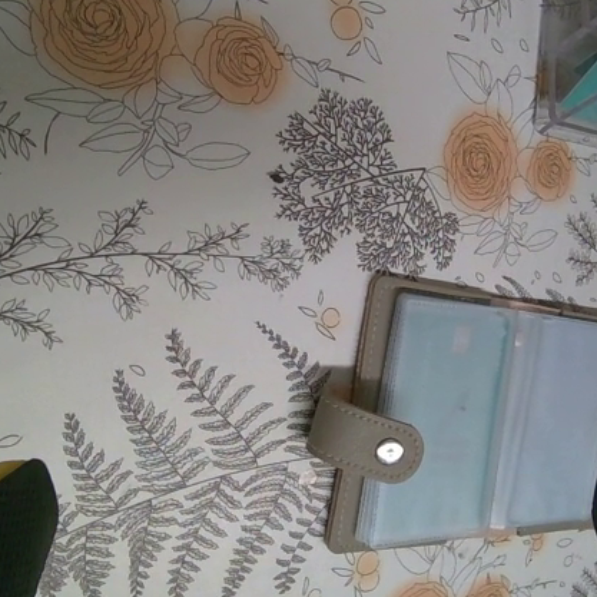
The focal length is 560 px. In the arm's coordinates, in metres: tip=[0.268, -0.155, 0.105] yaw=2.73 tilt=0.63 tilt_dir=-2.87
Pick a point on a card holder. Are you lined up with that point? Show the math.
Card holder: pixel (477, 425)
Going straight down, the gripper lands at: (175, 373)
Error right in the image ~ 0.120 m
Error up in the image ~ -0.034 m
Image right, in the arm's axes = (cos(yaw), sin(yaw)) = (cos(2.73), sin(2.73)) = (-0.916, 0.400)
Image up, in the arm's axes = (-sin(yaw), cos(yaw)) = (-0.400, -0.916)
Move = error right * image right + error up * image up = 0.120 * (-0.916, 0.400) + (-0.034) * (-0.400, -0.916) = (-0.096, 0.079) m
Target = tip + move = (0.268, -0.155) + (-0.096, 0.079) = (0.172, -0.076) m
Distance to move = sqrt((-0.096)**2 + 0.079**2) = 0.124 m
Lined up (within 0.02 m)? 0.124 >= 0.02, so no
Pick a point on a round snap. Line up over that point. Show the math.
Round snap: pixel (388, 451)
Going straight down, the gripper lands at: (175, 373)
Error right in the image ~ 0.066 m
Error up in the image ~ -0.030 m
Image right, in the arm's axes = (cos(yaw), sin(yaw)) = (cos(2.73), sin(2.73)) = (-0.916, 0.400)
Image up, in the arm's axes = (-sin(yaw), cos(yaw)) = (-0.400, -0.916)
Move = error right * image right + error up * image up = 0.066 * (-0.916, 0.400) + (-0.030) * (-0.400, -0.916) = (-0.048, 0.054) m
Target = tip + move = (0.268, -0.155) + (-0.048, 0.054) = (0.220, -0.101) m
Distance to move = sqrt((-0.048)**2 + 0.054**2) = 0.072 m
Lined up to begin with (within 0.02 m)? 0.072 >= 0.02, so no
